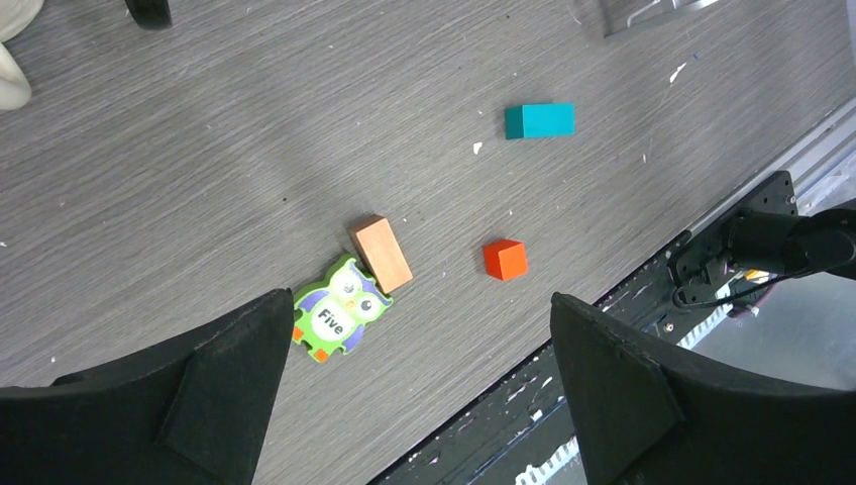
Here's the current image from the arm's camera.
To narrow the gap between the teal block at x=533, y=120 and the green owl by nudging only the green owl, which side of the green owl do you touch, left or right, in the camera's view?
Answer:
left
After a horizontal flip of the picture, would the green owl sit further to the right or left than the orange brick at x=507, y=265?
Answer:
right
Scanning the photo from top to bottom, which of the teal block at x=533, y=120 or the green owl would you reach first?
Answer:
the teal block
